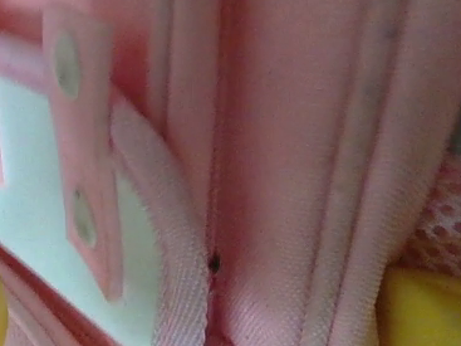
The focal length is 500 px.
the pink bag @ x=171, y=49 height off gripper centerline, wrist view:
up: 41 mm
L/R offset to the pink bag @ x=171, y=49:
left: 3 mm
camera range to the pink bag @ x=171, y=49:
95 mm
